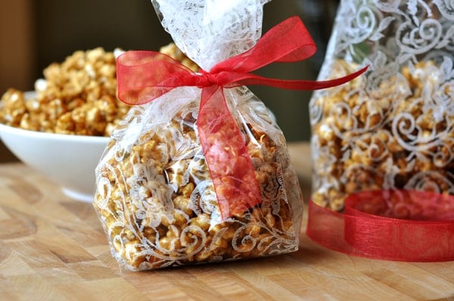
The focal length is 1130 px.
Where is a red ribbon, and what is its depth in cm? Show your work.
Location: (214, 107)
Endpoints: (128, 103), (364, 69)
Size in the image = sqrt((364 - 128)**2 + (103 - 69)**2) = 238 px
Real size ~ 14.3 cm
Distance = focal length * real size / size in the image = 1130 * 14.3 / 238 = 67.9 cm
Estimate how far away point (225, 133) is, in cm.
67.1
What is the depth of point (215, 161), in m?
0.663
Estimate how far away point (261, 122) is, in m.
0.689
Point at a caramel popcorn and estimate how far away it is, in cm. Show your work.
Location: (186, 200)
Endpoints: (97, 193), (300, 209)
Size in the image = sqrt((300 - 97)**2 + (209 - 193)**2) = 204 px
Real size ~ 12.0 cm
Distance = focal length * real size / size in the image = 1130 * 12.0 / 204 = 66.5 cm
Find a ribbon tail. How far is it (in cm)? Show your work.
Location: (286, 82)
Endpoints: (221, 81), (368, 67)
Size in the image = sqrt((368 - 221)**2 + (81 - 67)**2) = 148 px
Real size ~ 8.9 cm
Distance = focal length * real size / size in the image = 1130 * 8.9 / 148 = 68.0 cm
